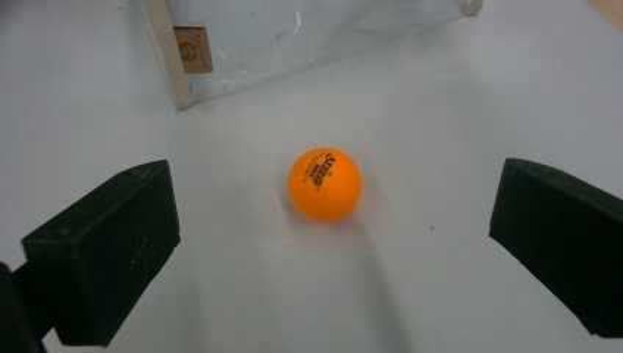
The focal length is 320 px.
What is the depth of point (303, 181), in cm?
16.0
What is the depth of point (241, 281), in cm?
17.4
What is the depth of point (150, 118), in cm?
21.8
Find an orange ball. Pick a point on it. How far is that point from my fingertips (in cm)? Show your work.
Where the fingertips would meet: pixel (336, 195), depth ≈ 11.2 cm
Orange ball: pixel (325, 175), depth ≈ 15.7 cm
Ahead = object depth - fingertip depth = 15.7 - 11.2 = 4.5 cm
Right of the fingertips ≈ -0.2 cm
Down from the fingertips ≈ -0.7 cm
Distance = √(ahead² + right² + down²) = √(4.5² + (-0.2)² + (-0.7)²) = 4.6 cm
